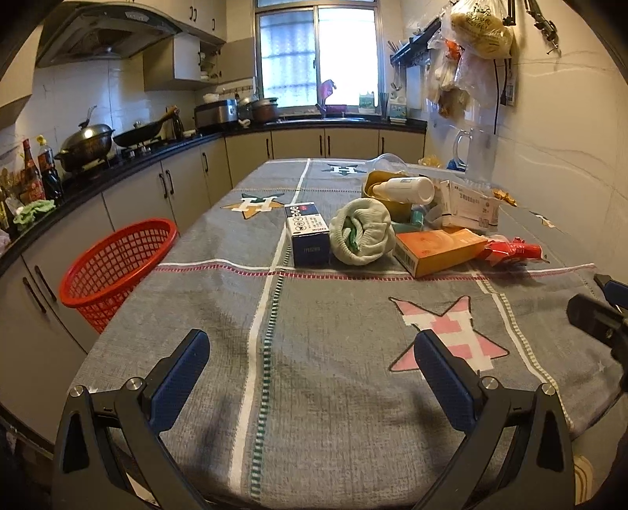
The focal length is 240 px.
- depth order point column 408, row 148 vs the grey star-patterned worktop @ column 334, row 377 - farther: point column 408, row 148
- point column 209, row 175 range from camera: 1.39 meters
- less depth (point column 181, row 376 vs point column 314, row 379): point column 181, row 376
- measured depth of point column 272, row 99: 1.63 meters
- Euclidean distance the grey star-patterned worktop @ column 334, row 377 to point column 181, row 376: 0.09 meters
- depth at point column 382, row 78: 1.60 meters
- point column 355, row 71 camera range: 1.63 meters
